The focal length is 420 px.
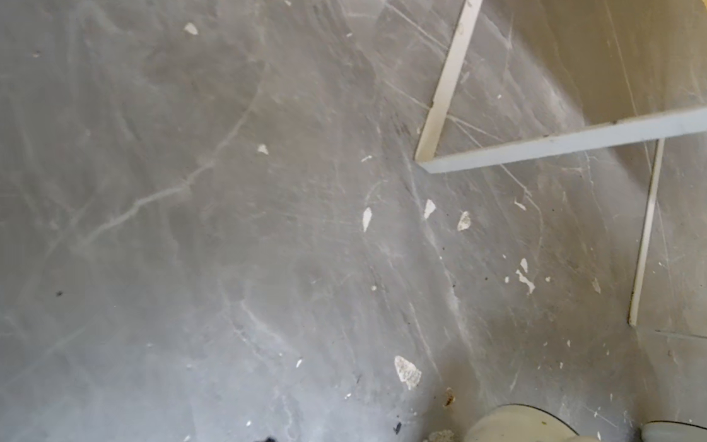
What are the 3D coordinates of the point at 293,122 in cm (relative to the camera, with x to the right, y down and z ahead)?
(-2.6, -4.1, 19.5)

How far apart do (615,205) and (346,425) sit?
30.2 centimetres

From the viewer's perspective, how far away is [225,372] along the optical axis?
175mm

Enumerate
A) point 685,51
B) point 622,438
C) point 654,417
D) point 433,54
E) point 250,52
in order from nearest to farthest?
point 250,52, point 433,54, point 622,438, point 654,417, point 685,51

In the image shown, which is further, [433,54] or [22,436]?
[433,54]

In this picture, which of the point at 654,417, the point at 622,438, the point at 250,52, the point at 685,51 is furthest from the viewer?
the point at 685,51

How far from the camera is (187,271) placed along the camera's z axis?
16.9cm

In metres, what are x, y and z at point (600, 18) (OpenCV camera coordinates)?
(0.218, -0.166, 0.354)

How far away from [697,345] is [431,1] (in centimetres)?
49.3

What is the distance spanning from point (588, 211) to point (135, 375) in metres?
0.33

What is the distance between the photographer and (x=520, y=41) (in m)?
0.29

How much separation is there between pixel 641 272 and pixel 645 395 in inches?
4.44

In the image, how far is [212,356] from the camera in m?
0.17

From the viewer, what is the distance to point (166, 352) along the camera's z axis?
16.5 cm

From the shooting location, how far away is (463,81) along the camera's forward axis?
10.10 inches

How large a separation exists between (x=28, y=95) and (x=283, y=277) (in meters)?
0.10

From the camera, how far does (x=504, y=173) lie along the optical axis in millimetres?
276

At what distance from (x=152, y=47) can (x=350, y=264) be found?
11.7 cm

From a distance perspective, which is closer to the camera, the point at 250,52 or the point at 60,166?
the point at 60,166

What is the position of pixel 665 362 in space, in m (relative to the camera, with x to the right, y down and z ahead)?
(0.326, 0.137, 0.409)

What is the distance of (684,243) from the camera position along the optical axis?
44.7cm

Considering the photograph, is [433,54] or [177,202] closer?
[177,202]

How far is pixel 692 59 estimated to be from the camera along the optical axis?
0.48 metres
